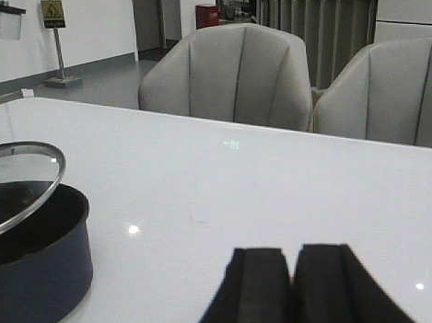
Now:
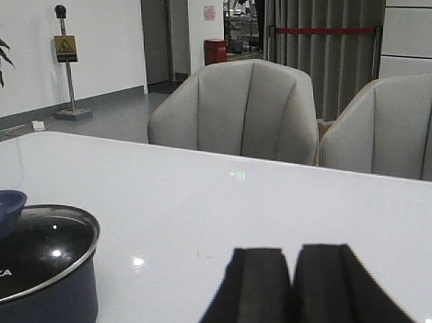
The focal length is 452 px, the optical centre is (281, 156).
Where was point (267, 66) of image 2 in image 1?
[260, 30]
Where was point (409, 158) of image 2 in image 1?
[403, 123]
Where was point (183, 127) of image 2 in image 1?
[175, 93]
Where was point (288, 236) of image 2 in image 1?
[282, 201]
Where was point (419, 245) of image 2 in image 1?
[412, 209]
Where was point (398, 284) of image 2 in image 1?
[391, 248]
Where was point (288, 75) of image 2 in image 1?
[281, 40]
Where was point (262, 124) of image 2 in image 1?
[255, 91]
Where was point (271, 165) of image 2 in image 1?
[264, 131]
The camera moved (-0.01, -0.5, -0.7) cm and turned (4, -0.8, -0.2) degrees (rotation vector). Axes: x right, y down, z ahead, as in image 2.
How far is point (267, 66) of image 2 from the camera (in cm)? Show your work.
Same point in image 1: (260, 30)
Lens distortion: small
Corrected for the turn = (260, 30) rotated by (-4, 0.8, 0.2) degrees = (267, 63)
Disparity in y = 63 - 66 = -3 px, too small to triangulate
Depth by eye ≈ 129.6 cm
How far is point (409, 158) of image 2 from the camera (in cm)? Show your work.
Same point in image 1: (403, 123)
Lens distortion: small
Corrected for the turn = (403, 123) rotated by (-4, 0.8, 0.2) degrees = (410, 155)
Disparity in y = 155 - 158 = -3 px, too small to triangulate
Depth by eye ≈ 115.9 cm
